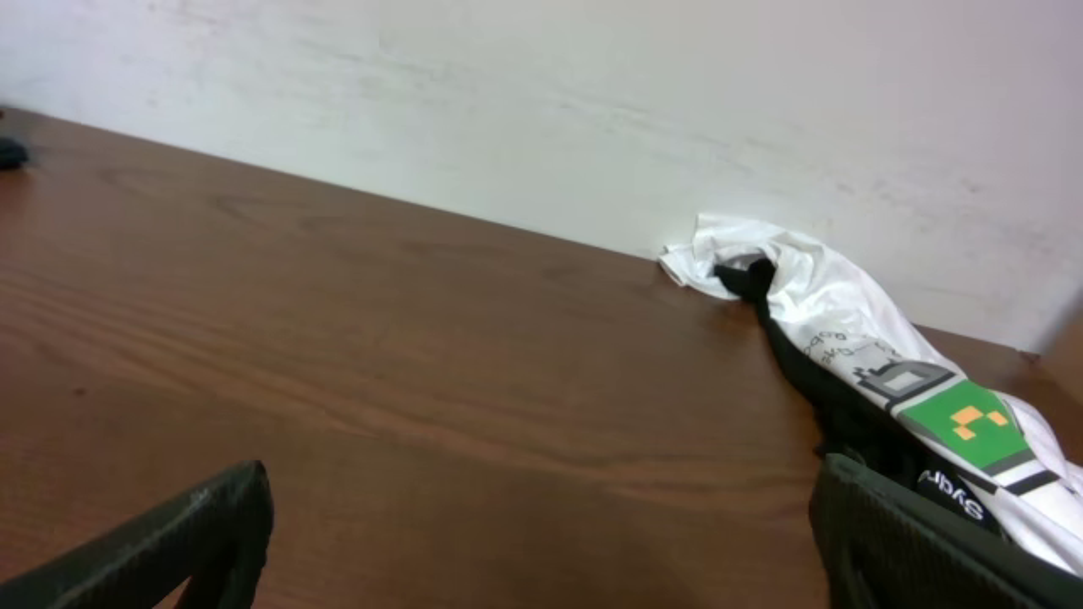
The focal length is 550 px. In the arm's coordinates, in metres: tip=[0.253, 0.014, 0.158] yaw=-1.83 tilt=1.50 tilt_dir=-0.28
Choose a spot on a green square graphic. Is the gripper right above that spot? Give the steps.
Green square graphic: pixel (960, 415)
Where the gripper would land: below the image
Offset right in the image ≈ 0.274 m
Offset up in the image ≈ 0.187 m
Image right, in the arm's axes = (cos(yaw), sin(yaw)) = (cos(-1.83), sin(-1.83)) = (-0.256, -0.967)
Image up, in the arm's axes = (-sin(yaw), cos(yaw)) = (0.967, -0.256)
Move = offset right × image right + offset up × image up = 0.274 × (-0.256, -0.967) + 0.187 × (0.967, -0.256) = (0.111, -0.313) m
Goal = tip + move = (0.253, 0.014) + (0.111, -0.313) = (0.364, -0.299) m
Distance to move = √(0.111² + (-0.313)²) = 0.332 m
Lined up (within 0.02 m)? 0.332 ≥ 0.02, so no
